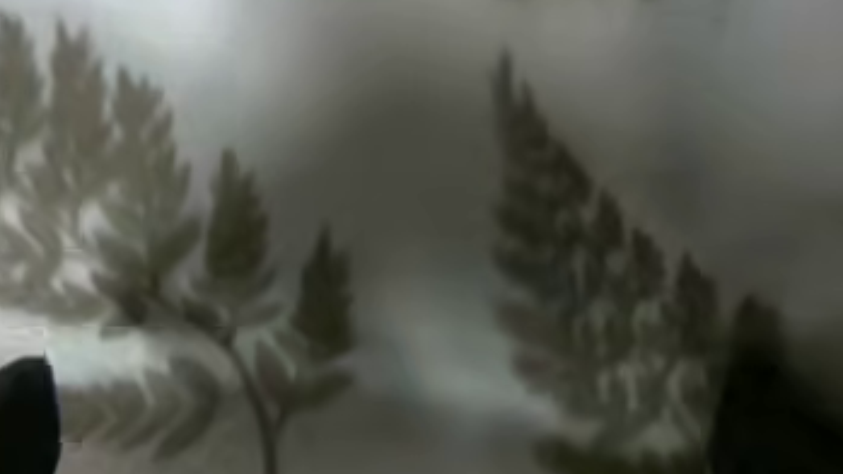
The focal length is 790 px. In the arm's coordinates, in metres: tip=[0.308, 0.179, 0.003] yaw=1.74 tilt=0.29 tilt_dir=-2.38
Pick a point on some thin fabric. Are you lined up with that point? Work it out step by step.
Thin fabric: at (291, 61)
Going straight down, the gripper lands at: (387, 413)
Error right in the image ~ -0.012 m
Error up in the image ~ 0.044 m
Image right, in the arm's axes = (cos(yaw), sin(yaw)) = (cos(1.74), sin(1.74)) = (-0.168, 0.986)
Image up, in the arm's axes = (-sin(yaw), cos(yaw)) = (-0.986, -0.168)
Move = error right * image right + error up * image up = -0.012 * (-0.168, 0.986) + 0.044 * (-0.986, -0.168) = (-0.041, -0.019) m
Target = tip + move = (0.308, 0.179) + (-0.041, -0.019) = (0.267, 0.160) m
Length of the move = sqrt((-0.041)**2 + (-0.019)**2) = 0.045 m
Lined up (within 0.02 m)? 0.045 >= 0.02, so no
